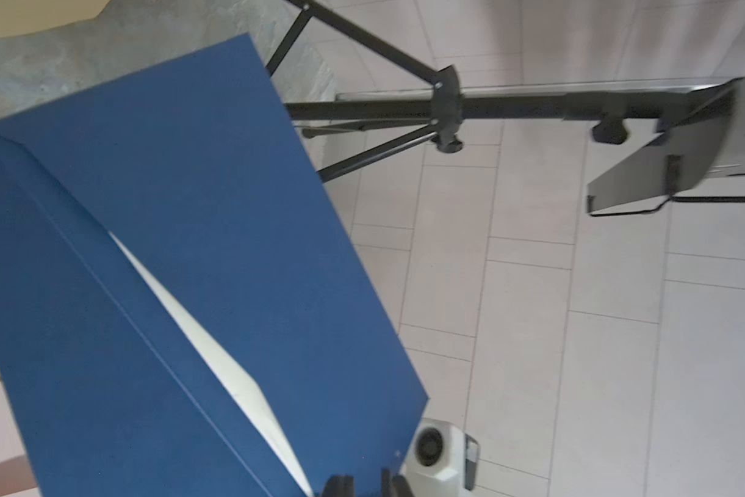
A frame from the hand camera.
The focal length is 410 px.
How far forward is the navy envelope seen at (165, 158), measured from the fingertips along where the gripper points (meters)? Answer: 0.084
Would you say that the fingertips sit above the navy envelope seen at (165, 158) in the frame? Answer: no
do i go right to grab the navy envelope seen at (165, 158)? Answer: no
